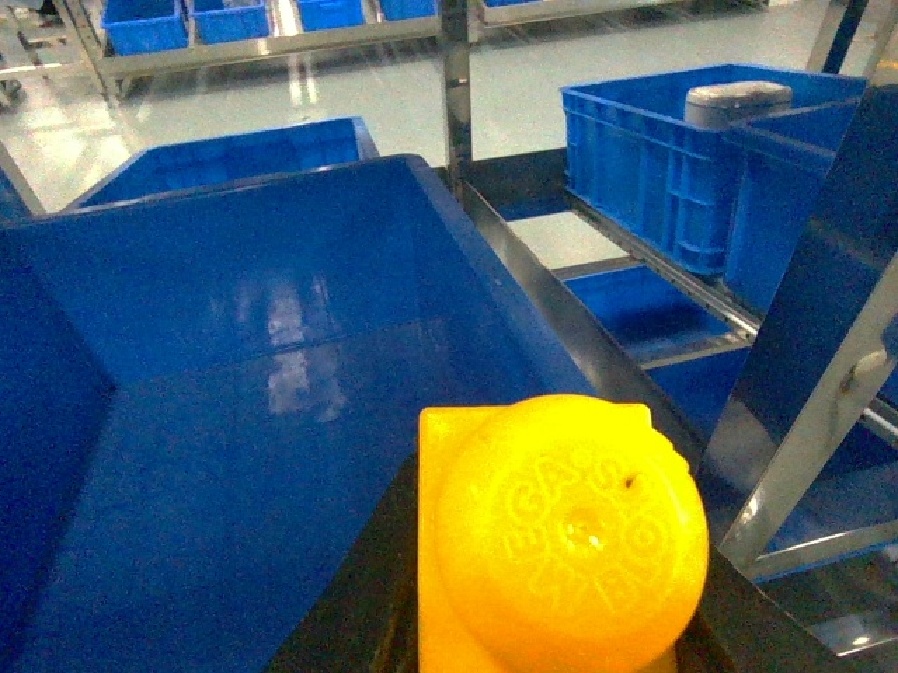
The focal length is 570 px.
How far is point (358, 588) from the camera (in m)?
0.067
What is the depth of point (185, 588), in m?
0.370
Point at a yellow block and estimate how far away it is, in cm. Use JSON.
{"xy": [561, 526], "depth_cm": 5.9}
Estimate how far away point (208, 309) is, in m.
0.523
